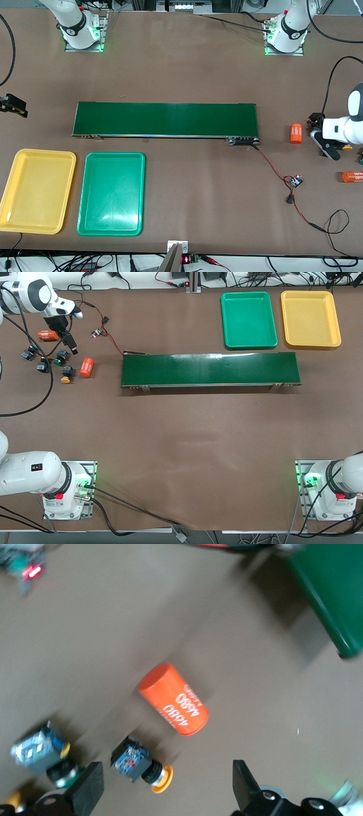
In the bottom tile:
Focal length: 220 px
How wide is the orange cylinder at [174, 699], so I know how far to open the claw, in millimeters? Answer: 47 millimeters wide.
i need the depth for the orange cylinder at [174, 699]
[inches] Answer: Maybe 9 inches.
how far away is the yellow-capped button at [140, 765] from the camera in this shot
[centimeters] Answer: Roughly 27 centimeters from the viewpoint.
